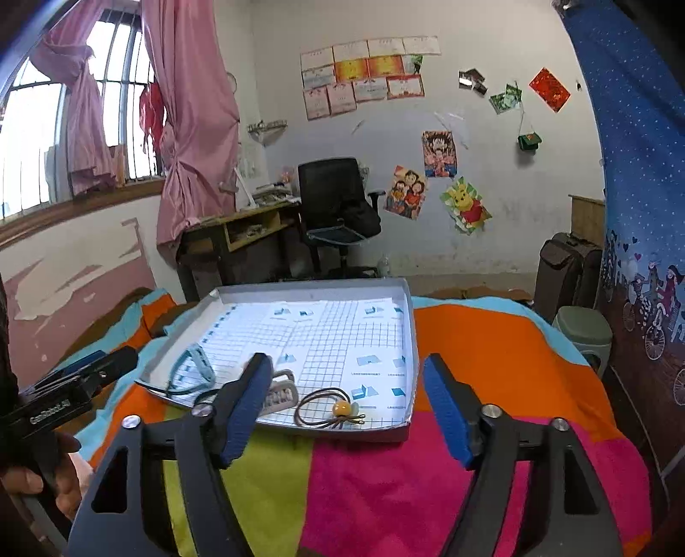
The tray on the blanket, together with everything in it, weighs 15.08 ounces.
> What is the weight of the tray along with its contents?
The tray and its contents weigh 15.08 ounces.
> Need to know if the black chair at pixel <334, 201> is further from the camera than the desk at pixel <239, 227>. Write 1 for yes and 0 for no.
1
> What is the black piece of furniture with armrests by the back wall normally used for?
It is normally used for sitting on, such as when working at a desk.
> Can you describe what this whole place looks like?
This is a lived-in room with a colorful blanket in the foreground and a shallow tray of small items resting on it. Behind it are a desk and an office chair near a window with pink curtains. Papers and bright pictures are stuck on the pale wall, and a blue patterned curtain hangs on the right.
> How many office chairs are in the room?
There is one office chair.
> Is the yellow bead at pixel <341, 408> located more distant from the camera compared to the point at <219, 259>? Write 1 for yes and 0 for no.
0
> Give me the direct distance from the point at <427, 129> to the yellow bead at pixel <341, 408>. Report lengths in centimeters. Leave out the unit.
206.1
